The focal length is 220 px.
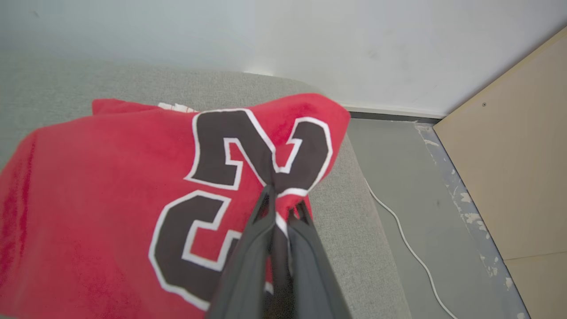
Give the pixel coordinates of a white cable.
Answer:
[399, 225]

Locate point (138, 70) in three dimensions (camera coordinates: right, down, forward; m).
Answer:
(-0.188, -0.114, 0.280)

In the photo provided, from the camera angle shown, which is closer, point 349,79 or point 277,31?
point 277,31

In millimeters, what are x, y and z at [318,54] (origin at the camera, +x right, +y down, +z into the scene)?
(90, -269, 566)

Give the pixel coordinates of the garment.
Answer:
(111, 200)

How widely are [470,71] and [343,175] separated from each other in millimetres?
746

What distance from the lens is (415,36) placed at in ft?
1.818

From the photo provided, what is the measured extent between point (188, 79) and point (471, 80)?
93.1 centimetres

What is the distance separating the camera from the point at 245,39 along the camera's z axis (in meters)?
0.497

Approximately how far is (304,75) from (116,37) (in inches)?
17.55

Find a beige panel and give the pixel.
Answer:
[509, 168]

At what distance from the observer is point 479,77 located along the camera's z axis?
29.25 inches

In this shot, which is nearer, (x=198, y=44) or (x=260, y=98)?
(x=260, y=98)

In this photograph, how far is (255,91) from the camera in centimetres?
33.6

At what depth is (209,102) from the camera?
0.285m

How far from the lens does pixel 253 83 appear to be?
349mm

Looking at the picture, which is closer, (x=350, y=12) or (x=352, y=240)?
(x=352, y=240)

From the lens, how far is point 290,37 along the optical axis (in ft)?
1.680

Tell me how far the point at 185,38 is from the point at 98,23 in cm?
16.0

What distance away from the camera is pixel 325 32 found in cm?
51.2
